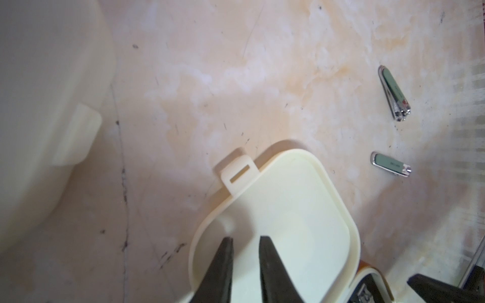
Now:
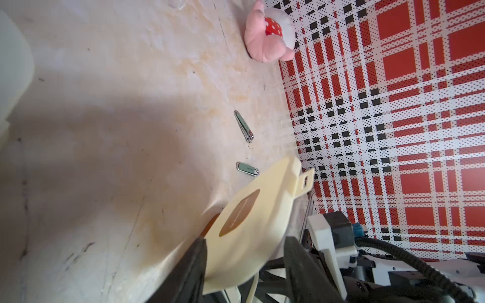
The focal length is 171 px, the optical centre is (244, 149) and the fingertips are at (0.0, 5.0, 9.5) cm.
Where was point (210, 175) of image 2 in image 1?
[329, 171]
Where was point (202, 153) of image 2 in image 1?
[320, 138]
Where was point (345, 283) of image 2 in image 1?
out of view
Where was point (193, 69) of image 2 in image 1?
[319, 2]
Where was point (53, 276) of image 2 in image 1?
[150, 272]
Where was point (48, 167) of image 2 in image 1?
[143, 154]
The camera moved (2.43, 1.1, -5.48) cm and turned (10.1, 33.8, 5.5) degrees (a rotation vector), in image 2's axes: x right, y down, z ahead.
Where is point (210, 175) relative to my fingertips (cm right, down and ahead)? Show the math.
Match in image 1: (329, 171)
Lens distortion: small
With the camera's turn undone = (329, 171) rotated by (-10.1, -33.8, -5.5) degrees = (226, 196)
Disparity in y = 196 - 175 = 21 px
Pixels from centre = 196 - 149 = 47 px
Depth = (focal length · move down - pixels from centre · move ahead) / disparity = (171 · 1.1 - 47 · (-5.48)) / 21 = (188.1 - (-257.56)) / 21 = 445.66 / 21 = 21.2 cm
Right of the camera ≈ -4.2 cm
Down from the camera ≈ 3.0 cm
Offset = (right, down, depth) - fingertips = (-4.2, 3.0, 21.2) - (0.0, 5.0, 9.5) = (-4.2, -2.0, 11.7) cm
If I closed now, would that point be between the fingertips? no
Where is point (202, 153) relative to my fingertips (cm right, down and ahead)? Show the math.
Match in image 1: (320, 138)
Lens distortion: small
With the camera's turn undone = (320, 138) rotated by (-10.1, -33.8, -5.5) degrees = (214, 167)
Disparity in y = 167 - 153 = 14 px
Pixels from centre = 167 - 149 = 18 px
Depth = (focal length · move down - pixels from centre · move ahead) / disparity = (171 · 1.1 - 18 · (-5.48)) / 14 = (188.1 - (-98.64)) / 14 = 286.74 / 14 = 20.5 cm
Right of the camera = (x - centre x) · depth / focal length = (202 - 244) · 20.5 / 171 = -5.0 cm
Down from the camera = (y - centre y) · depth / focal length = (153 - 149) · 20.5 / 171 = 0.5 cm
Offset = (right, down, depth) - fingertips = (-5.0, 0.5, 20.5) - (0.0, 5.0, 9.5) = (-5.0, -4.5, 11.0) cm
If I closed now, would that point be between the fingertips? no
